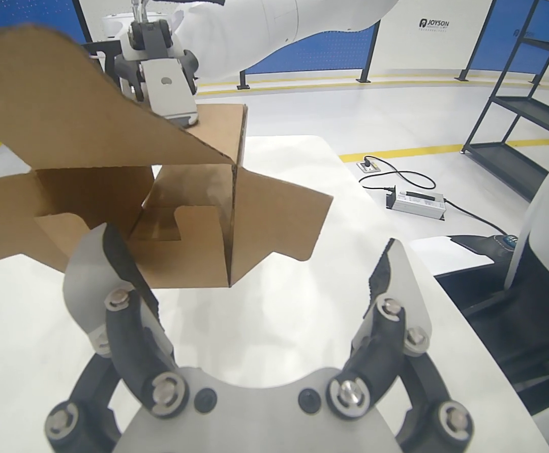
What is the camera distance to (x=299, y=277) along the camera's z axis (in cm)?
30.2

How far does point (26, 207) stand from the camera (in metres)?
0.09

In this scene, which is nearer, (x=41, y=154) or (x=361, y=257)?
(x=41, y=154)

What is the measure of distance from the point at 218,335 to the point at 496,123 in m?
2.98

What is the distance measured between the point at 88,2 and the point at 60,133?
304.1 cm

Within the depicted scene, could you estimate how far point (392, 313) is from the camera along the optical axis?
79 mm

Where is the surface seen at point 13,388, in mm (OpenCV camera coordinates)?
(-237, 148, 185)

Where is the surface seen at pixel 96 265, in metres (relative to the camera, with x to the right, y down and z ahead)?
(-0.064, 0.014, 0.082)

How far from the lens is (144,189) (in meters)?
0.19

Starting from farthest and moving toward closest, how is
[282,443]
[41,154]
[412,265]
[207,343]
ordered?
[412,265] → [207,343] → [41,154] → [282,443]

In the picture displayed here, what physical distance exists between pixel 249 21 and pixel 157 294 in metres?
0.33

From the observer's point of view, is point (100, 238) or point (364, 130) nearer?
point (100, 238)

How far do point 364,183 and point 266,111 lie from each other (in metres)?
1.32

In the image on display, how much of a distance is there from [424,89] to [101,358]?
3.69 meters

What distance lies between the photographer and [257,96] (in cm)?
262.4

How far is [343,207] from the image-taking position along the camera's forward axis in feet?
1.35

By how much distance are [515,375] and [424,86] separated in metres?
3.42

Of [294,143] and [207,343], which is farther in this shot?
[294,143]

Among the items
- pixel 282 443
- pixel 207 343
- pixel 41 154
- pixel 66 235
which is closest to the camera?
pixel 282 443

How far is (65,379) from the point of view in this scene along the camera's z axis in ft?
0.65

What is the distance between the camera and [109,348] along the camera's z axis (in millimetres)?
73

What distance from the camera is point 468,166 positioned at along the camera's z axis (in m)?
1.69

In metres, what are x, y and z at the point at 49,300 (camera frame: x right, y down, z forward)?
(-0.256, 0.084, 0.251)
